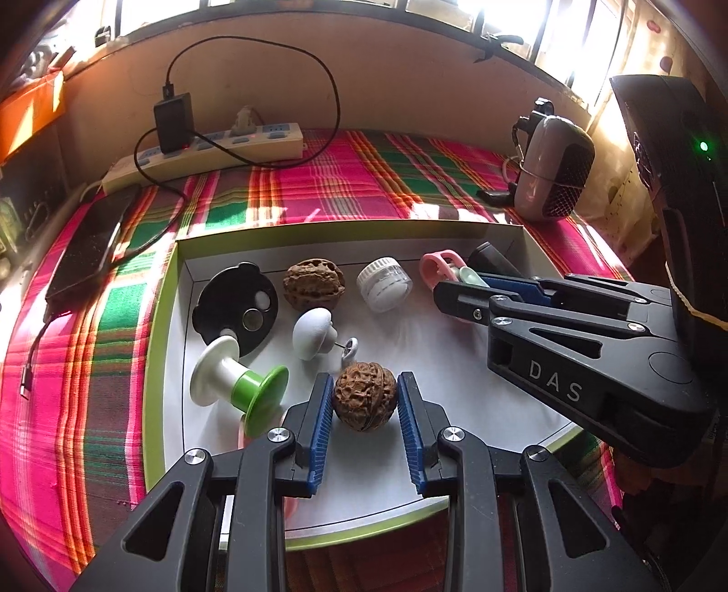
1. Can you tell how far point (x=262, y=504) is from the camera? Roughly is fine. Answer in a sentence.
Relative to the camera, point (x=262, y=504) sits at a depth of 5 centimetres.
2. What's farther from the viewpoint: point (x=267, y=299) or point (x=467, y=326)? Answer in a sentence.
For point (x=267, y=299) versus point (x=467, y=326), the deeper object is point (x=467, y=326).
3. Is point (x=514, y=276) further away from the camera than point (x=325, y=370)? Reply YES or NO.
YES
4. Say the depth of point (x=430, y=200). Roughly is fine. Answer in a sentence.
From the lens, point (x=430, y=200) is about 26 centimetres away.
